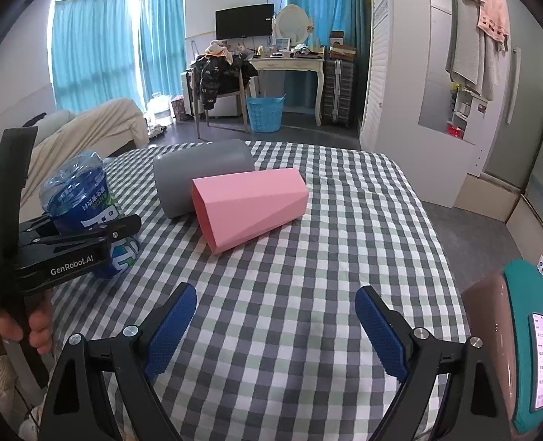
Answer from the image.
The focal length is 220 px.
[request] From the camera's point of view, is the blue bottle-cup at pixel (86, 214) more than 8.9 centimeters away? Answer yes or no.
[reply] yes
[request] From the camera's point of view, is pixel (89, 270) more than 20 centimeters away? Answer yes or no.
[reply] no
[request] From the camera's point of view, is the pink faceted cup at pixel (251, 207) more than 7 centimeters away? Answer yes or no.
[reply] yes
[request] From the camera's point of view, is pixel (312, 167) more than 40 centimeters away? Answer yes or no.
[reply] no
[request] From the camera's point of view, is pixel (156, 62) more than 130 centimeters away? Answer yes or no.
[reply] yes
